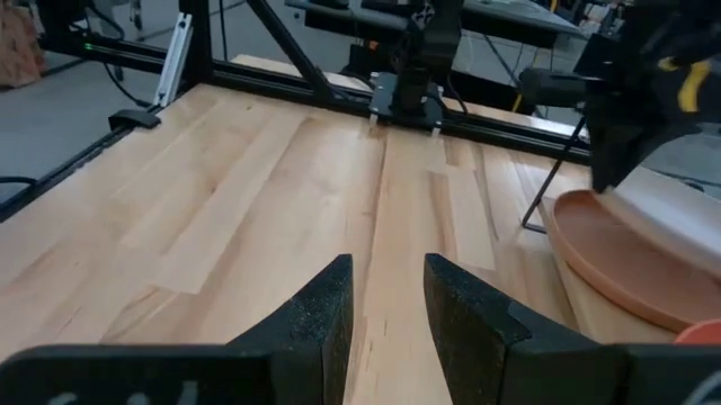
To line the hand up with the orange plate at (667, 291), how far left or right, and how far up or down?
Right: 27.0 centimetres, down: 13.5 centimetres
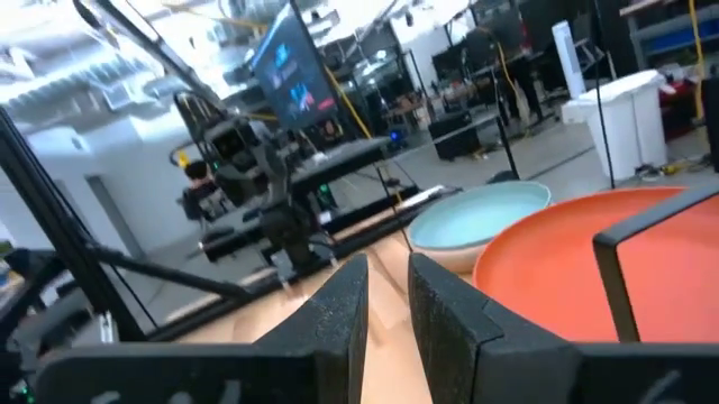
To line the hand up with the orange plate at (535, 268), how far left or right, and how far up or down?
Right: 15.4 centimetres, down: 11.9 centimetres
